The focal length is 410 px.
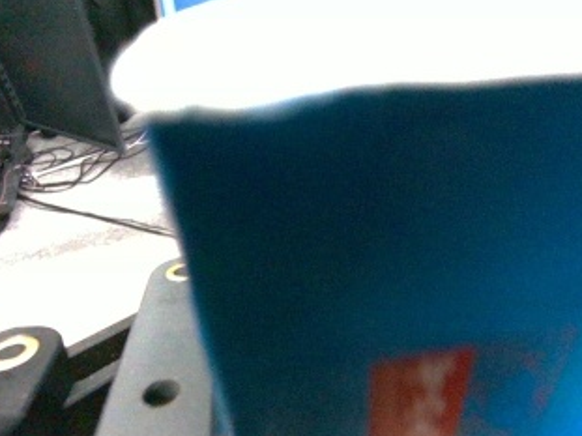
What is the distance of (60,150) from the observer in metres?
1.70

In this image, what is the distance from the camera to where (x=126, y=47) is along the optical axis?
1.54 metres

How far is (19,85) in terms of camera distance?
153.2 centimetres

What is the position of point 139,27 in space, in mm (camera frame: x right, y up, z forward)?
(-578, 731, 1565)

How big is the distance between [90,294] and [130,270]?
117 millimetres

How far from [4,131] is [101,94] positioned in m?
0.47

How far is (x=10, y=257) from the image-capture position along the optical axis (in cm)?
120.8

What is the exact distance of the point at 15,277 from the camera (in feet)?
3.74

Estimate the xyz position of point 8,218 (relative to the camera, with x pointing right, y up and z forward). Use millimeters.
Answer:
(-915, 0, 1347)

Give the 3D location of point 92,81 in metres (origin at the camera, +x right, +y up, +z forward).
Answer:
(-0.645, 0.446, 1.342)

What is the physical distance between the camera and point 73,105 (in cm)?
146.4

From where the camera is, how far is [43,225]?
1320 millimetres

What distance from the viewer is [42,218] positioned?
53.11 inches

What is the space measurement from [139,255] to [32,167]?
74.3 centimetres

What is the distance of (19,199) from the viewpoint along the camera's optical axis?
1.44 m
